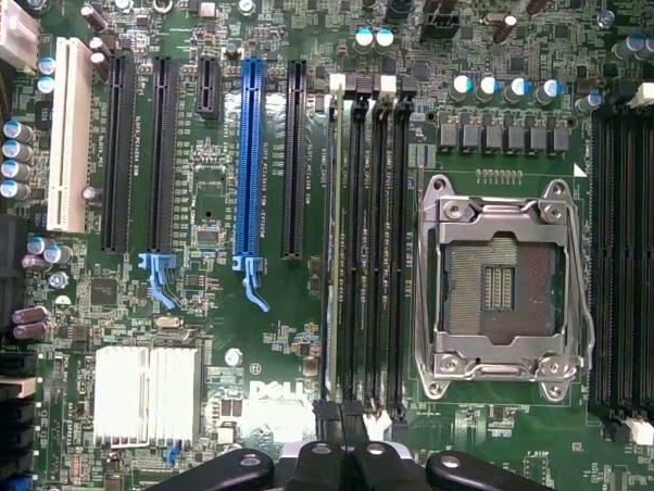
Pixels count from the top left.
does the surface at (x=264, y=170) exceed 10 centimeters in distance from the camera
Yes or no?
Yes
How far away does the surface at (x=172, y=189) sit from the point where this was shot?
20.1 centimeters
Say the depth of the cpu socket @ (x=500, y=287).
19.9 centimeters
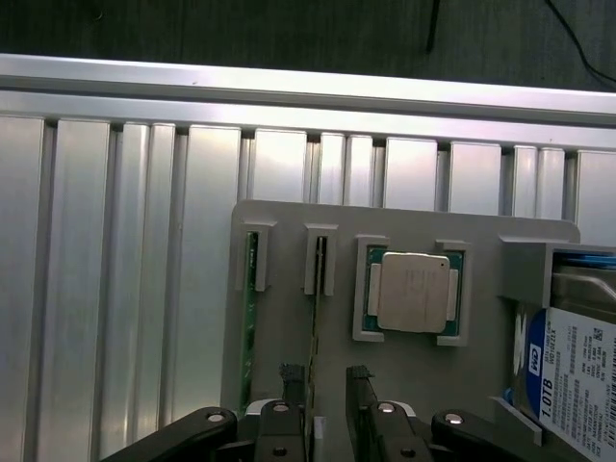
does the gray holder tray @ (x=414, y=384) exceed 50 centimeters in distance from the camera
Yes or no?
No
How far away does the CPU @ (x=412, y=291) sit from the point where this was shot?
20.8 centimeters
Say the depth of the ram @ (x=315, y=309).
19.8 centimeters
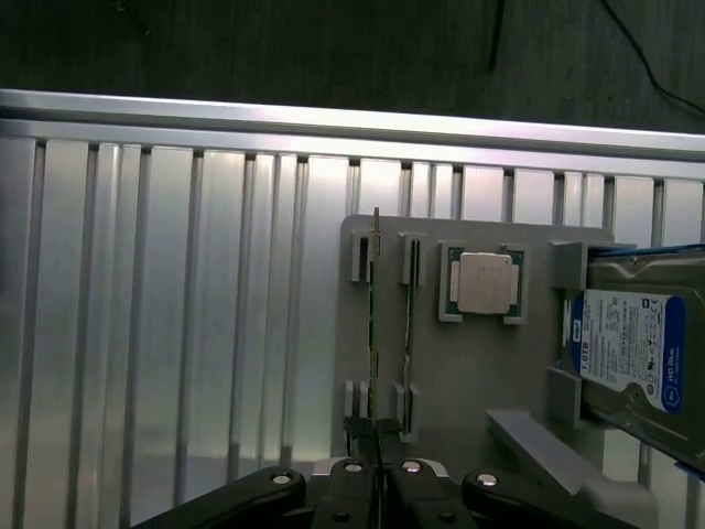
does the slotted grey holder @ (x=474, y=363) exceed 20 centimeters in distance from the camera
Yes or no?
Yes
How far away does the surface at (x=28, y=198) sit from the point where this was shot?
32.4 centimeters
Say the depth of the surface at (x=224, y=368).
32.7 centimeters
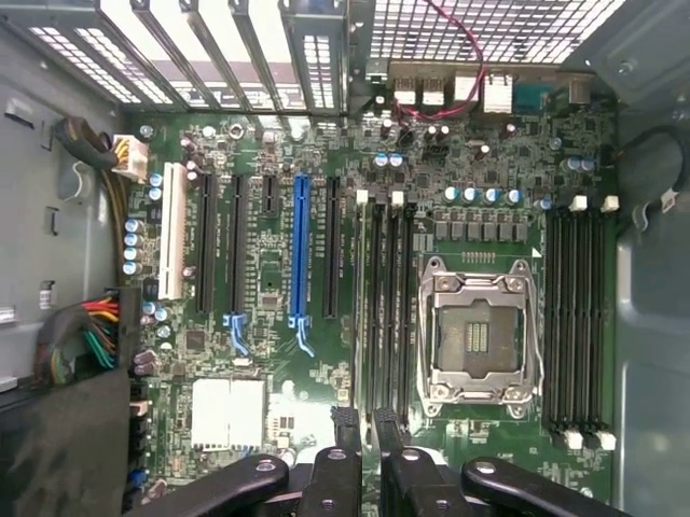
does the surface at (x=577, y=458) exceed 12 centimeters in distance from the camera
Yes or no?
Yes
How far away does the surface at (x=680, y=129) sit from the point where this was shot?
22.9 centimeters
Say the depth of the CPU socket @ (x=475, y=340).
27.7 centimeters
